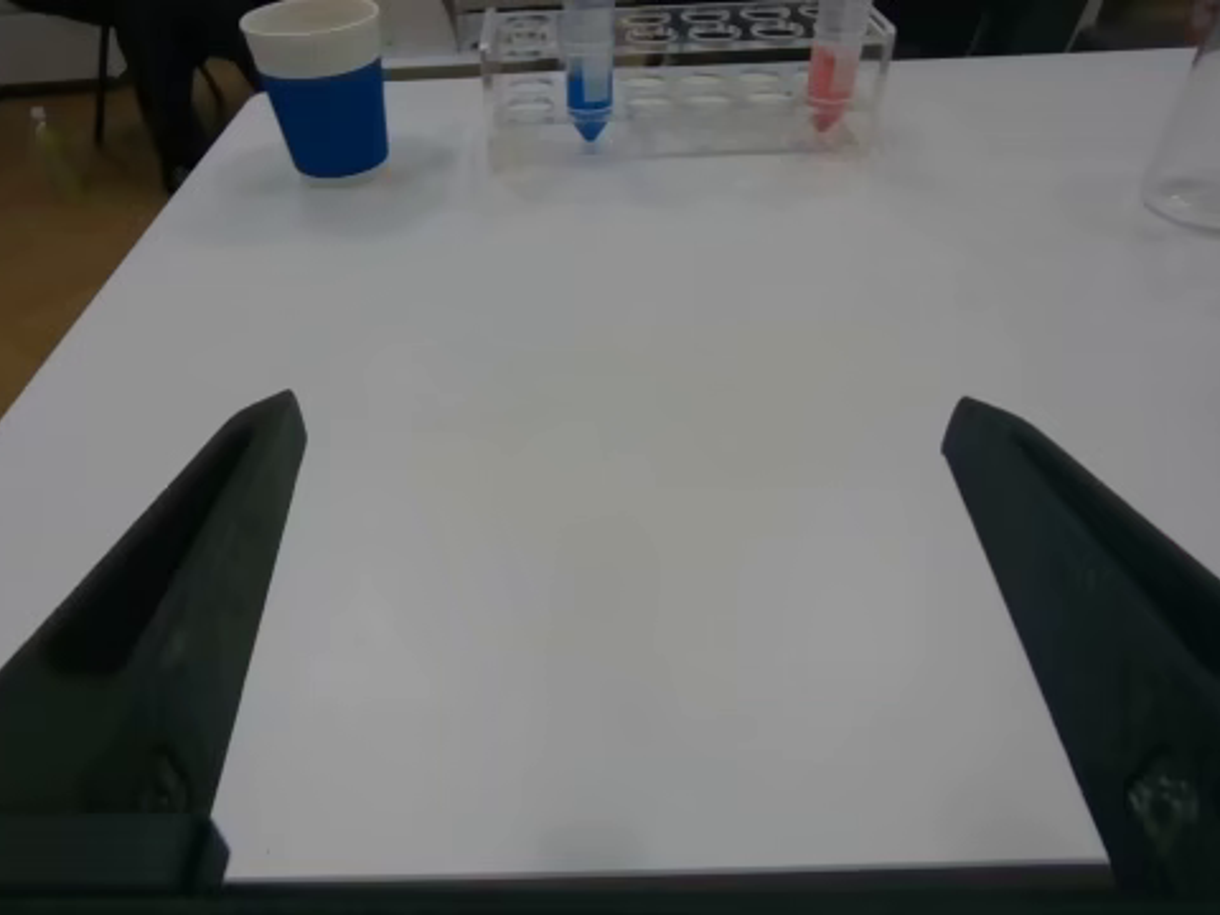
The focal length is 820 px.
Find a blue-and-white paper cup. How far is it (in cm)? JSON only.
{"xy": [311, 36], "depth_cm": 43.3}
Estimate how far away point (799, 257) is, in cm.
42.2
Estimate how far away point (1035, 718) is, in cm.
23.2
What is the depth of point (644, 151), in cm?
51.8
